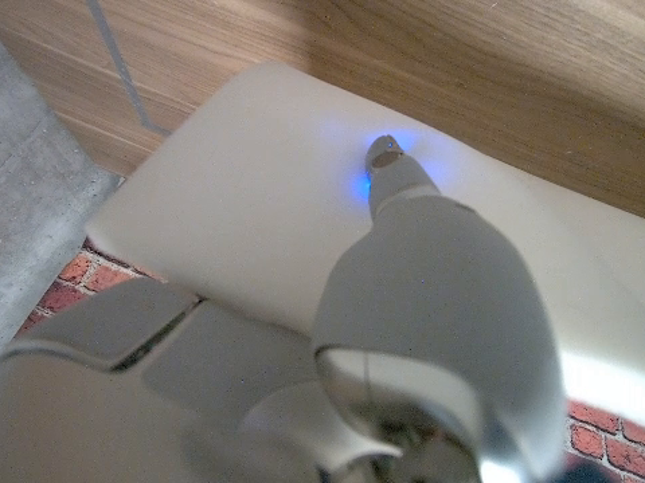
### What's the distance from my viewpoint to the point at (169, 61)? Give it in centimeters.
41 cm

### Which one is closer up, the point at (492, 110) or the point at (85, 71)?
the point at (492, 110)

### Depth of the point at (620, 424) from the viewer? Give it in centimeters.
81 cm

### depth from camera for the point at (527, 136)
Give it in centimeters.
34 cm

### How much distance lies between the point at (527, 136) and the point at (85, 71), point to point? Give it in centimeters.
63 cm

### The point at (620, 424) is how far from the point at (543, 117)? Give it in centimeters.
94 cm

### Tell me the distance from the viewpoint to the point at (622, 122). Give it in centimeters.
30 cm

